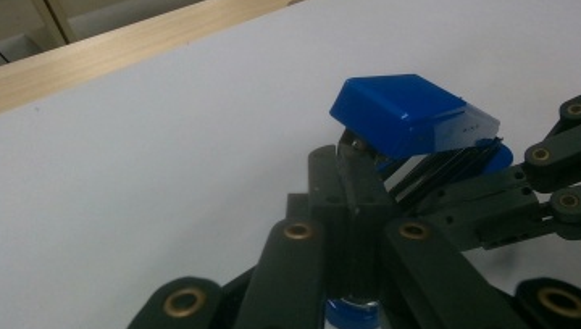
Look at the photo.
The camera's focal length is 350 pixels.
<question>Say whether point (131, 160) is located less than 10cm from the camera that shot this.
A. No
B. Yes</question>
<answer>A</answer>
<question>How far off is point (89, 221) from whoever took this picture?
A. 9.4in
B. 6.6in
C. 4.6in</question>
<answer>B</answer>
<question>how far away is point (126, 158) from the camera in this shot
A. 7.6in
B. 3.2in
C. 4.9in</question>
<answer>A</answer>
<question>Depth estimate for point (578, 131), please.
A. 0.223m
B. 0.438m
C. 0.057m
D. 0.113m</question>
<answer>D</answer>
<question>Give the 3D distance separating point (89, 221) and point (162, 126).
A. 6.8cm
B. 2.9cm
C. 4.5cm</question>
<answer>A</answer>
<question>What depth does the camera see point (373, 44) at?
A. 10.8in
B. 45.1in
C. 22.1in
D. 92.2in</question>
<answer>A</answer>
